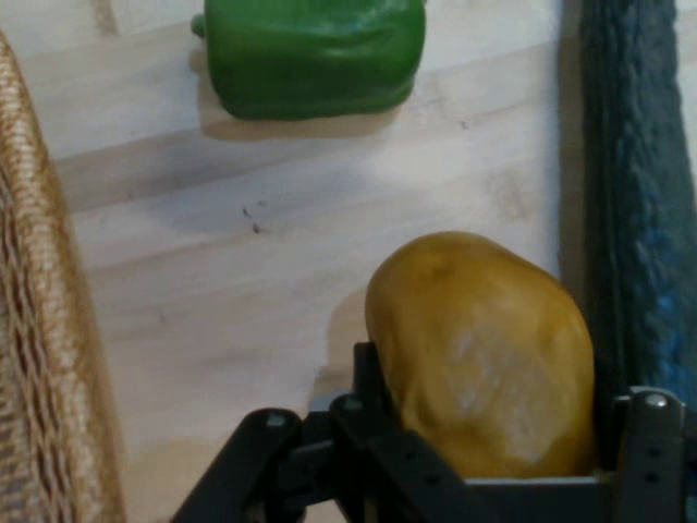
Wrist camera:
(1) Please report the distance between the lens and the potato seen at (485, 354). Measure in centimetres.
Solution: 14.7 centimetres
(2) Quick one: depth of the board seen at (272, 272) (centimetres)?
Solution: 26.0 centimetres
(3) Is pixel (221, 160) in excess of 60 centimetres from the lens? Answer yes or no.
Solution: no
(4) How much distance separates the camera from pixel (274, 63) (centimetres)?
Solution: 22.4 centimetres
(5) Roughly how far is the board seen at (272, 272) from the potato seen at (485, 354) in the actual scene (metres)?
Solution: 0.129 metres
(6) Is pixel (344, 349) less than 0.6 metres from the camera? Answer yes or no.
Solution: yes
